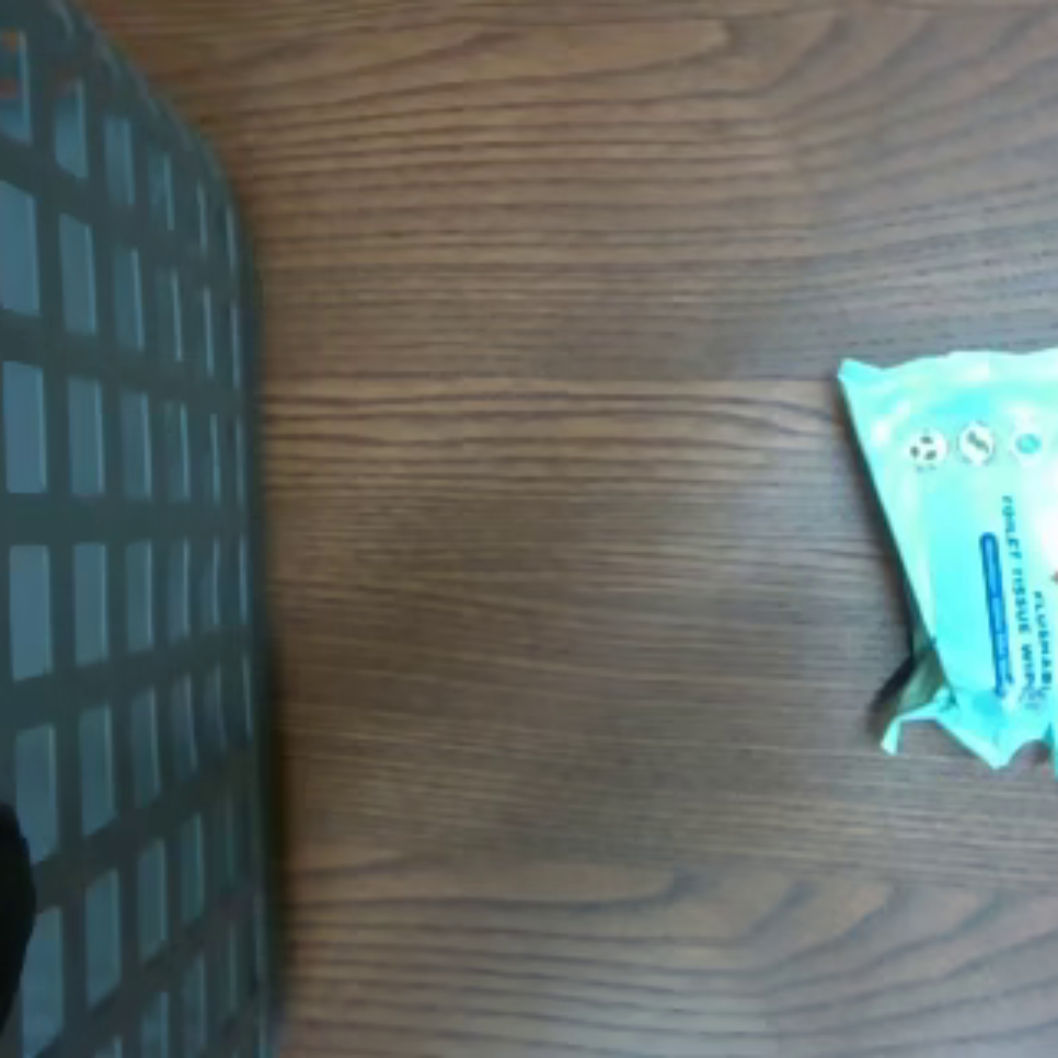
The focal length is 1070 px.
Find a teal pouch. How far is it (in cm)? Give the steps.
Location: (980, 425)
Endpoints: (981, 351), (1005, 765)
Size in pixels = √((1005 - 981)² + (765 - 351)²) = 415 px
Physical size ≈ 12.3 cm
Depth = focal length · physical size / size in pixels = 1070 · 12.3 / 415 = 31.7 cm
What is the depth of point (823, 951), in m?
0.346
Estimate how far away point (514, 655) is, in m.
0.364
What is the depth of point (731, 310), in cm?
35.6
